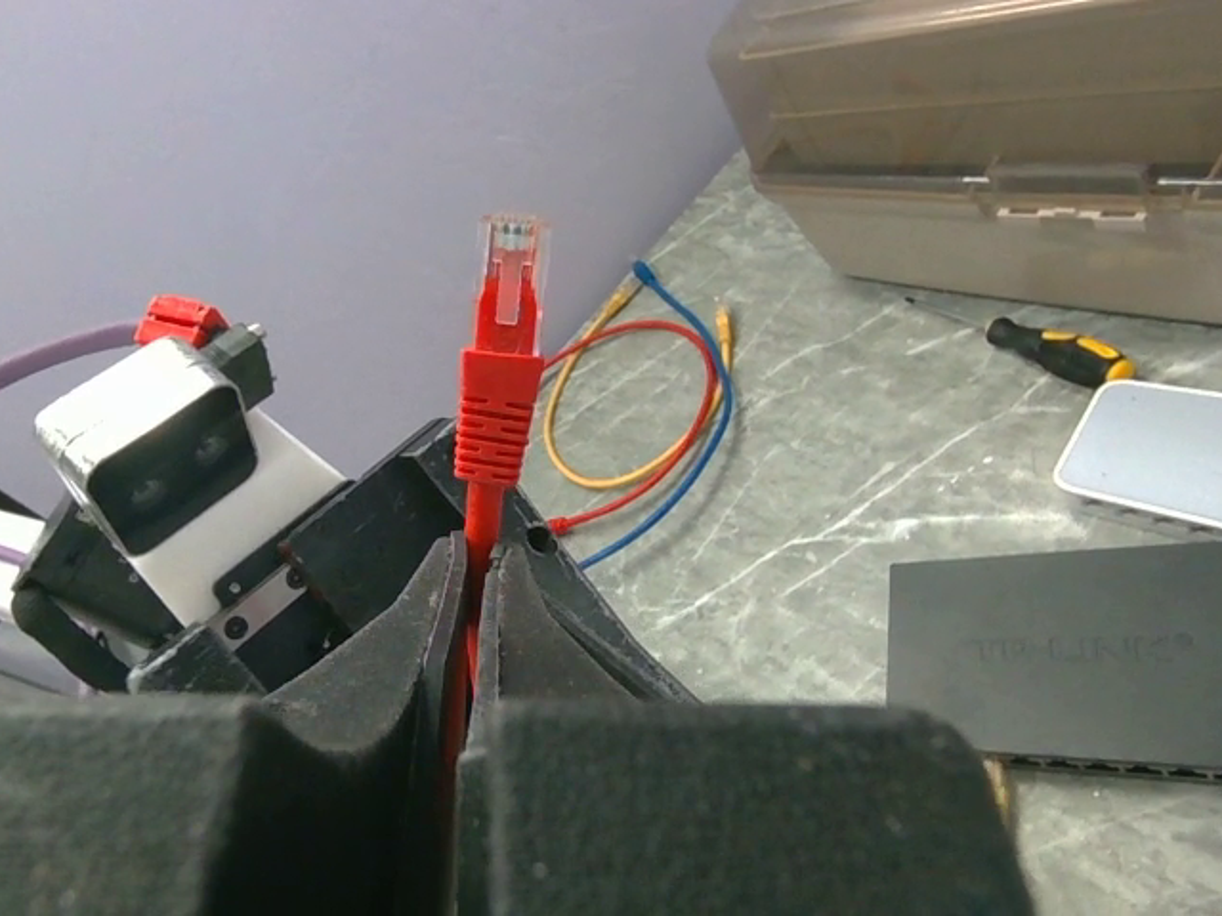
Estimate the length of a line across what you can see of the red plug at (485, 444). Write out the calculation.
Physical span ≈ 1.1 cm
Edges: (455, 440), (523, 451)
Apparent span = √((523 − 455)² + (451 − 440)²) = 69 px
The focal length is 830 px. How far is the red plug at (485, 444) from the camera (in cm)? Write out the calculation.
Depth = focal length × physical span ÷ apparent span = 830 × 1.1 ÷ 69 = 13.2 cm
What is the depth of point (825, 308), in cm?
61.3
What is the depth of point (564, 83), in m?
0.718
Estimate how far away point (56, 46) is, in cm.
55.4
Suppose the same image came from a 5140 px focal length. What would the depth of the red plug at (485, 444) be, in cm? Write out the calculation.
Depth = focal length × physical span ÷ apparent span = 5140 × 1.1 ÷ 69 = 81.9 cm
